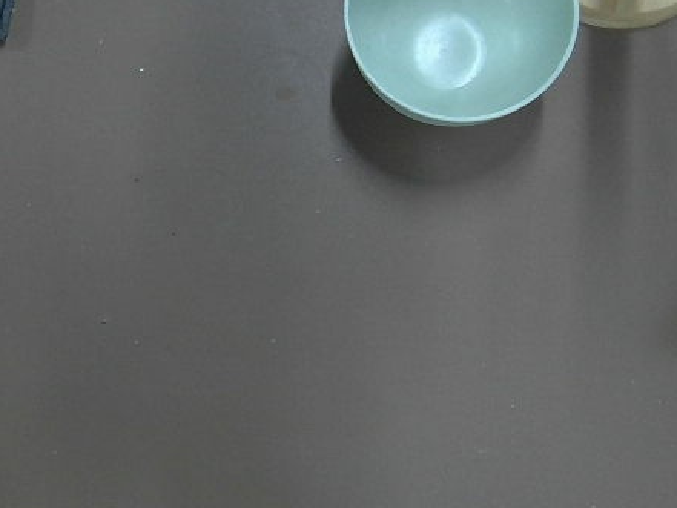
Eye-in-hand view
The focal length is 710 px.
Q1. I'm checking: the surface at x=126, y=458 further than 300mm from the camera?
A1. yes

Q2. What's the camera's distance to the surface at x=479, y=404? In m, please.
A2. The surface at x=479, y=404 sits about 0.435m away.

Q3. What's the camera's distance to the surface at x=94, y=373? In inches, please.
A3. That's 17.1in.

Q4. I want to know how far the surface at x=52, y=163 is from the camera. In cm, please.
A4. It's roughly 45.5cm from the lens.

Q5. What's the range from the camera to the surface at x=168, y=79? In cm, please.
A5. Close to 46.4cm.

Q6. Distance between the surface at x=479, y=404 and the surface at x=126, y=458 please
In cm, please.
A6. 21.8cm or so.

